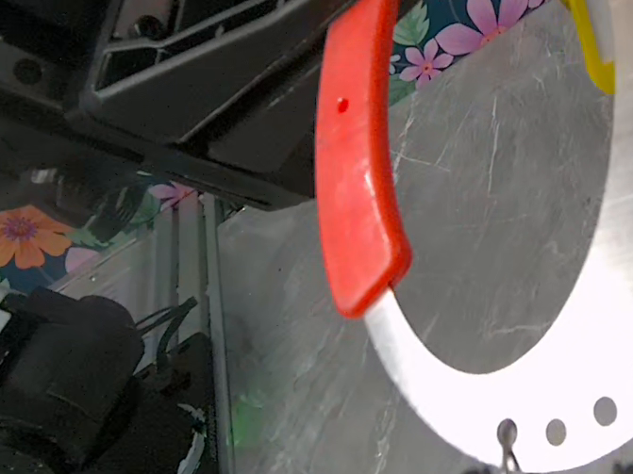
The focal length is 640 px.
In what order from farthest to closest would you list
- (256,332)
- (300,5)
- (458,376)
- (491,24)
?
(491,24) > (256,332) > (300,5) > (458,376)

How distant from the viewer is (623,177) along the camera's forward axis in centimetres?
8.6

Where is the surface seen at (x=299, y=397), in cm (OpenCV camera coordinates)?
(-0.4, 10.5, 50.6)

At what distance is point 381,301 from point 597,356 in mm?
42

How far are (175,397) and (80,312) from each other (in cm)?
13.5

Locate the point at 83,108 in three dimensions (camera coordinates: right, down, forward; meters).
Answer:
(-0.049, -0.029, 0.171)

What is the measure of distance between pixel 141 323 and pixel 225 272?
0.262 ft

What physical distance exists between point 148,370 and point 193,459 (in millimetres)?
119

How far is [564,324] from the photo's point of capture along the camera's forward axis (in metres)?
0.090

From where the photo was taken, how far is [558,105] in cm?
52.4

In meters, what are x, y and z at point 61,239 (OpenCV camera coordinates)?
(-0.241, -0.005, 0.796)

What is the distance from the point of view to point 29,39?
18.1 centimetres

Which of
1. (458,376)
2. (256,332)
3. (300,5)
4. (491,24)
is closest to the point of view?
(458,376)

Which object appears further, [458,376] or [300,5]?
[300,5]

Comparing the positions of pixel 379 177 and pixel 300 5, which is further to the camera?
pixel 300 5

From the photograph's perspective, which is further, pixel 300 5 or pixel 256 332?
pixel 256 332

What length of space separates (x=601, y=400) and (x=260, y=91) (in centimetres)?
11.4

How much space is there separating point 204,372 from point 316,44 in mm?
447

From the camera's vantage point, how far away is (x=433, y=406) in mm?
106

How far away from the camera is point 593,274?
0.288 ft

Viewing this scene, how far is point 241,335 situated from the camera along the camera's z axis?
59.2 centimetres

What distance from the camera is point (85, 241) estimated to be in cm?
80.4

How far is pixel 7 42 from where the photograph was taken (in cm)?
17.7
